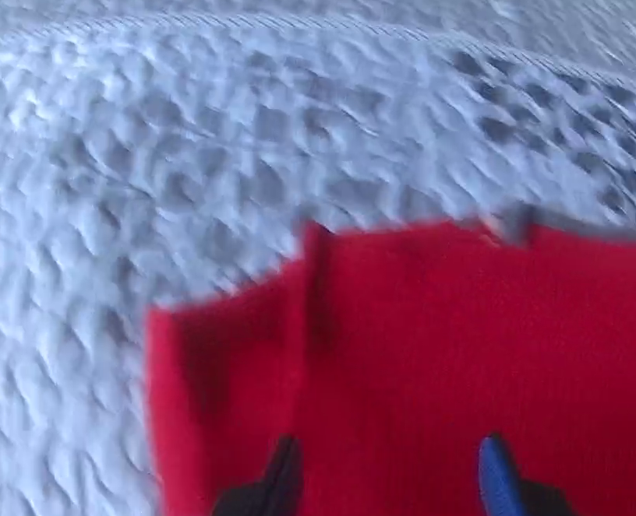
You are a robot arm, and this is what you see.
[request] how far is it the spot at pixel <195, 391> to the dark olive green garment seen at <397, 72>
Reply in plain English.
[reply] I can't spot any dark olive green garment.
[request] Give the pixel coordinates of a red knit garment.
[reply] <586, 398>
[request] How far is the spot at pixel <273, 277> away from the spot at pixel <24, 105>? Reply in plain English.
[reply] The spot at pixel <273, 277> and the spot at pixel <24, 105> are 22.0 cm apart.
